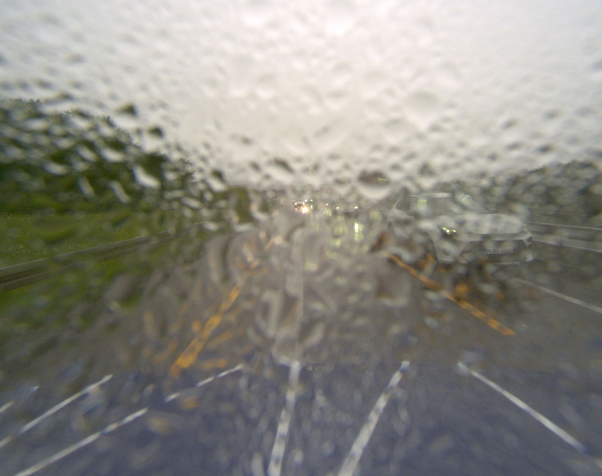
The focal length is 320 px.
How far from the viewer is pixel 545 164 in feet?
171

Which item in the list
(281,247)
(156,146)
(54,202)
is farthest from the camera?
(156,146)

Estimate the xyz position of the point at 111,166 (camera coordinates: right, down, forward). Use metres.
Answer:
(-23.37, -8.85, 38.16)

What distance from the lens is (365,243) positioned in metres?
11.2

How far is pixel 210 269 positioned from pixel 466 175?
6.10 metres

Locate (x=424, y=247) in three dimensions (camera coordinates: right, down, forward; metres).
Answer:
(2.61, 0.17, 6.77)

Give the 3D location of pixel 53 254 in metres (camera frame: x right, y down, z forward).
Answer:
(-8.08, 0.51, 10.39)

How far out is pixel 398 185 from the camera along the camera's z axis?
43.4 m

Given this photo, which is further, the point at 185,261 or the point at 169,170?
the point at 169,170

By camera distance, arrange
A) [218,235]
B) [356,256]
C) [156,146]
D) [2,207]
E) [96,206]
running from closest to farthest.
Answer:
[356,256] < [218,235] < [2,207] < [96,206] < [156,146]

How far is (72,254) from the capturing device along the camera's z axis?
424 inches

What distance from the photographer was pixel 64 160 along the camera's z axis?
30.9 m

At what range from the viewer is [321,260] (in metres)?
8.57

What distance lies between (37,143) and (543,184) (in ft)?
221

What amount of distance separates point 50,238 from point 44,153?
2836 cm

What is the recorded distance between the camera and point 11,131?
2733cm

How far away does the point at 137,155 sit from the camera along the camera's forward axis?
4114 centimetres

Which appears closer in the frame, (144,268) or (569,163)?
(144,268)

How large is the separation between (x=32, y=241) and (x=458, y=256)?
14838mm

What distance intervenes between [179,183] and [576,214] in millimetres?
49140

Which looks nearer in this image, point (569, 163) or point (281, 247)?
point (281, 247)

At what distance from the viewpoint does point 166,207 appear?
45.1m

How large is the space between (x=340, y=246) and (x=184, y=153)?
48228mm
